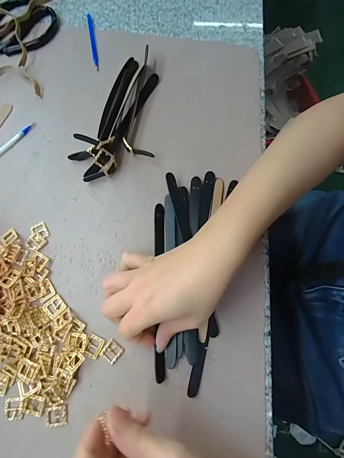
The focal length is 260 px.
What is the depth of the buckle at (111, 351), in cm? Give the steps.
Opposite edges: (118, 343), (105, 360)
Real size across the view ≈ 2.3 cm
Apparent size = √((118 − 105)² + (360 − 343)²) = 21 px
Distance from the camera = focal length × real size / apparent size = 260 × 2.3 / 21 = 28.5 cm
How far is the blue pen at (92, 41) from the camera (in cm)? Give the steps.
Opposite edges: (89, 13), (97, 70)
Real size across the view ≈ 8.8 cm
Apparent size = √((97 − 89)² + (70 − 13)²) = 58 px
Distance from the camera = focal length × real size / apparent size = 260 × 8.8 / 58 = 39.4 cm
